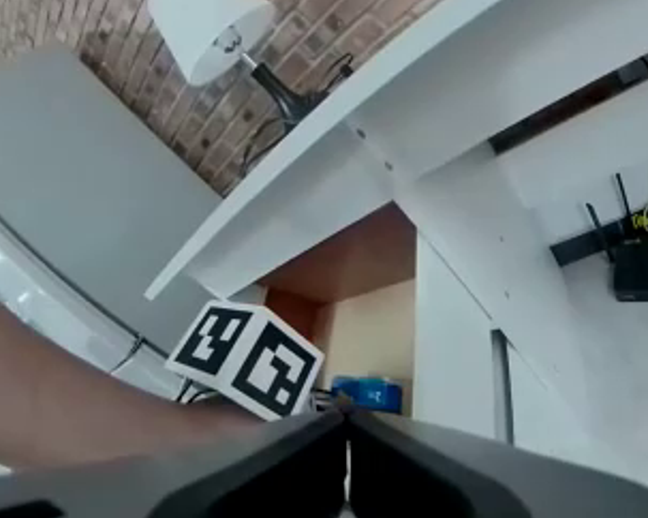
Operator: What's the distance to the spot at (172,67) from the camera position?
Options: 810 millimeters | 412 millimeters | 210 millimeters | 1591 millimeters
Robot: 810 millimeters
Operator: I need the actual distance from the spot at (274,305) to the spot at (625,125), not the on-screen one.
Options: 377 millimeters | 1482 millimeters | 748 millimeters | 190 millimeters
Robot: 748 millimeters
Operator: What distance is the spot at (289,80) from the camera at?
Options: 420 millimeters | 745 millimeters
Robot: 745 millimeters
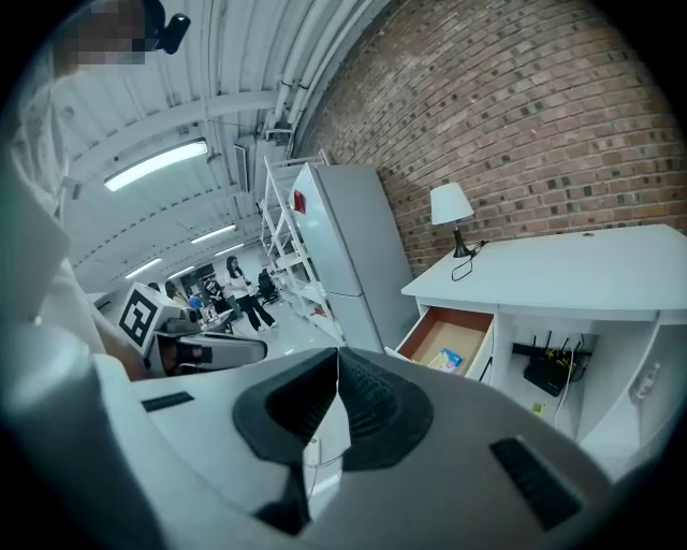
Operator: What's the distance to the spot at (356,139) from the camera position?
Options: 1173 millimeters | 2162 millimeters | 637 millimeters | 345 millimeters
Robot: 1173 millimeters
Operator: I need the actual distance from the spot at (319,163) to the spot at (292,200), not the on-screen one.
Options: 331 millimeters | 166 millimeters | 660 millimeters
Robot: 660 millimeters
Operator: What distance is the spot at (341,155) from the camera at?
Options: 1401 millimeters | 2598 millimeters
Robot: 1401 millimeters
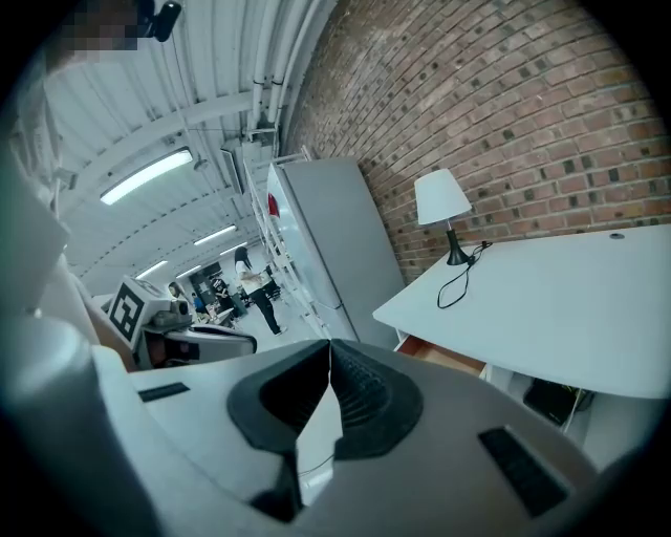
Operator: What's the distance to the spot at (368,337) from the camera position?
Options: 1931 millimeters | 4057 millimeters | 919 millimeters
Robot: 919 millimeters
Operator: I need the actual distance from the spot at (287,135) to the spot at (368,337), not the on-screen one.
Options: 2416 millimeters | 1604 millimeters | 3638 millimeters
Robot: 2416 millimeters
Operator: What distance is the spot at (287,135) from the camera at?
Options: 1706 millimeters | 871 millimeters | 445 millimeters | 3340 millimeters
Robot: 1706 millimeters
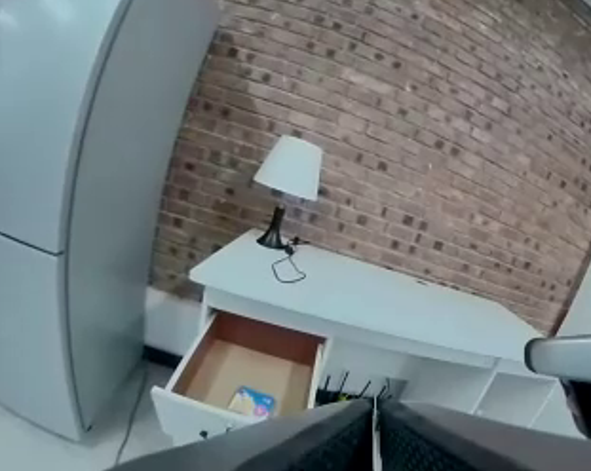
Operator: What's the distance to the spot at (316,329) from the camera position?
Options: 1427 millimeters | 677 millimeters
Robot: 677 millimeters
Operator: I need the actual distance from the spot at (316,329) to the spot at (557,306), not the on-screen one.
Options: 981 millimeters | 1560 millimeters
Robot: 1560 millimeters
Operator: What distance is the spot at (557,306) from the camera at?
Options: 600 millimeters | 4776 millimeters | 2392 millimeters | 1198 millimeters
Robot: 1198 millimeters
